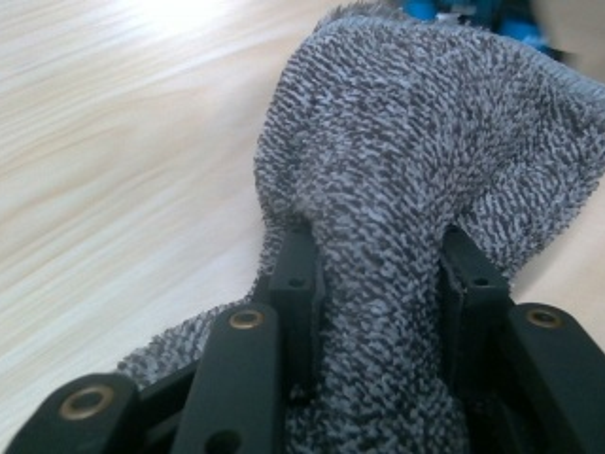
Question: What depth would a depth sensor at the camera report for the grey cloth near (422, 190)?
Answer: I'd estimate 7.5 centimetres.

Question: So how far is the point at (225, 358) from the grey cloth near (422, 190)?
Answer: My estimate is 4.5 centimetres.

Question: Tell me the distance between the point at (488, 207) and the point at (27, 209).
Answer: It's about 14.6 centimetres.

Question: what depth is the point at (27, 209) at
Answer: I'd say 14.6 centimetres.

